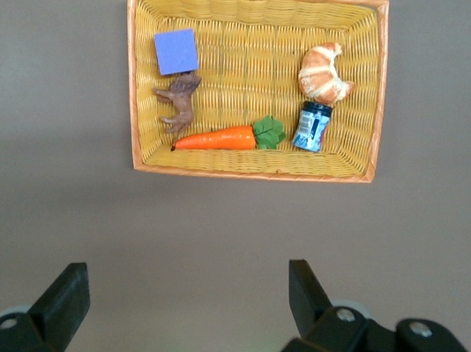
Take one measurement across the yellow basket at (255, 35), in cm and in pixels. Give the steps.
Real size: about 39.3 cm
Edges: (129, 79), (384, 90)
Size in pixels = sqrt((384 - 129)^2 + (90 - 79)^2) = 255 px
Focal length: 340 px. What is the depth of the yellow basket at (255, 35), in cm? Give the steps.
Distance = focal length * real size / size in pixels = 340 * 39.3 / 255 = 52.4 cm
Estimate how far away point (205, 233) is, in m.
0.622
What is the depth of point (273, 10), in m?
0.524
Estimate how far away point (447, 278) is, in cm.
63.2
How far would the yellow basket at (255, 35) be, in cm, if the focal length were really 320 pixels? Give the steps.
Distance = focal length * real size / size in pixels = 320 * 39.3 / 255 = 49.3 cm
